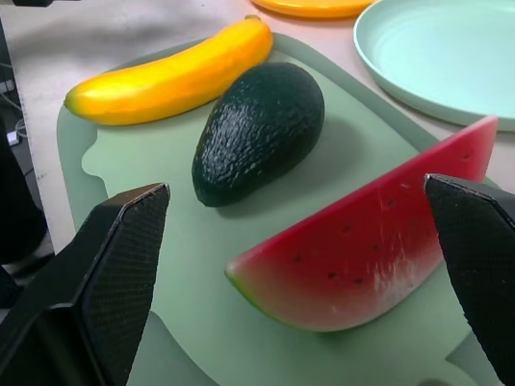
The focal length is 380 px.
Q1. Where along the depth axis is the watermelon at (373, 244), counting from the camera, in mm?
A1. approx. 140 mm

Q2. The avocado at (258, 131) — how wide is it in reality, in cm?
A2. approx. 5.3 cm

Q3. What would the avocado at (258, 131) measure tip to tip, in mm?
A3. approx. 90 mm

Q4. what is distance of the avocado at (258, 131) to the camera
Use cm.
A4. approx. 19.0 cm

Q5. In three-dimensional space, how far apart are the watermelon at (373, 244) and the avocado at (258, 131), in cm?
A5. approx. 8.1 cm

